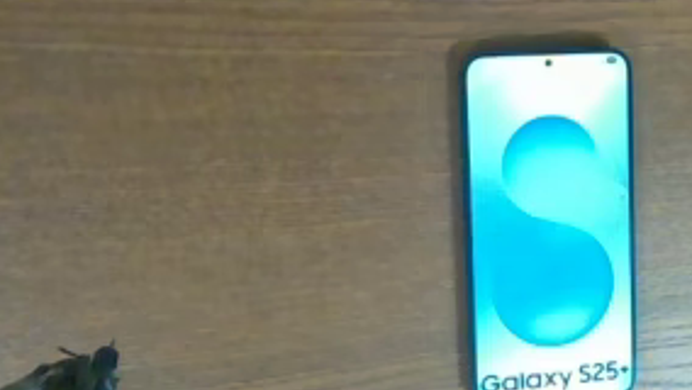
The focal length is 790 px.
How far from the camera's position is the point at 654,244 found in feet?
1.150

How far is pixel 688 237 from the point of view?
0.351 meters

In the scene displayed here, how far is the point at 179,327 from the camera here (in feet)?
1.146

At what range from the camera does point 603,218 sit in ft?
1.108

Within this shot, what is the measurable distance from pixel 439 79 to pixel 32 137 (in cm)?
16.2

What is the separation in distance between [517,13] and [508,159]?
64 mm

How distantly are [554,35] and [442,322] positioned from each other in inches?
5.35

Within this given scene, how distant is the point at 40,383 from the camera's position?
0.315 ft

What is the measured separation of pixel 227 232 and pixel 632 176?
178 millimetres

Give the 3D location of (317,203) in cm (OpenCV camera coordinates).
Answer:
(-1.0, 0.3, 34.3)

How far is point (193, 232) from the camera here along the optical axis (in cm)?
34.3

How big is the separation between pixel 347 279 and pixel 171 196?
0.079 meters

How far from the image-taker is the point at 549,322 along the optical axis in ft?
1.131

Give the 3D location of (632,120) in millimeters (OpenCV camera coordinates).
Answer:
(129, -33, 341)

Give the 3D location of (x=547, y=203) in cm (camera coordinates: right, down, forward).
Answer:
(8.7, 0.4, 33.7)

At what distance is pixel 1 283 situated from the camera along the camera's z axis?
13.55 inches

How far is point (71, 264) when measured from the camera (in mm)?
344
